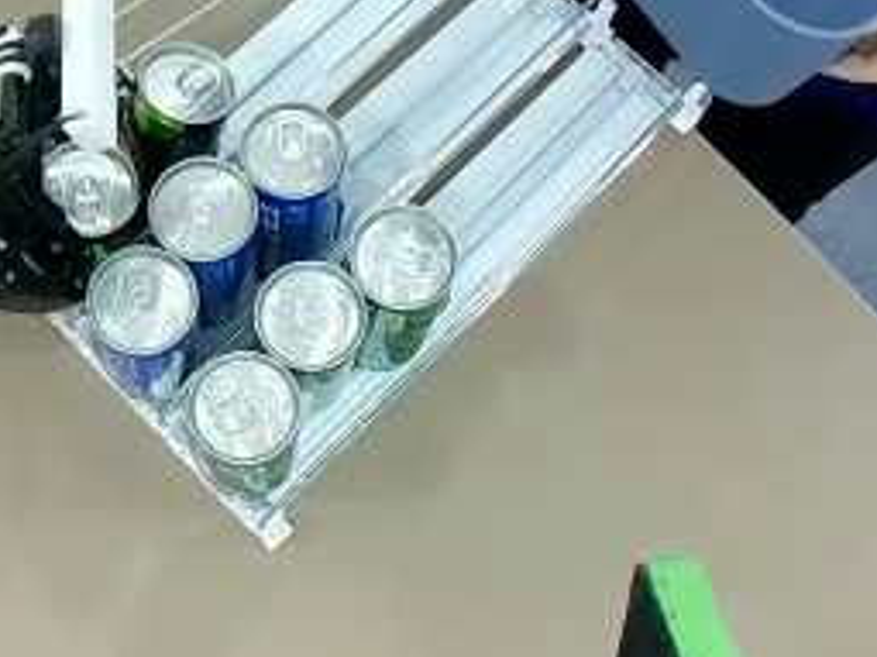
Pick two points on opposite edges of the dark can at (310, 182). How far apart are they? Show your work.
Actual size ≈ 4.1 cm
Edge pixels: (258, 192), (342, 176)
Apparent size = √((342 − 258)² + (192 − 176)²) = 86 px
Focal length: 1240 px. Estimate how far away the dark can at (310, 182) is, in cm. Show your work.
Distance from the camera = focal length × actual size / apparent size = 1240 × 4.1 / 86 = 59.1 cm
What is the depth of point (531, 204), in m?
0.73
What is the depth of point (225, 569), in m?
0.67
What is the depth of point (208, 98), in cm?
61.3
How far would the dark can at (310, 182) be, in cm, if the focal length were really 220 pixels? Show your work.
Distance from the camera = focal length × actual size / apparent size = 220 × 4.1 / 86 = 10.5 cm
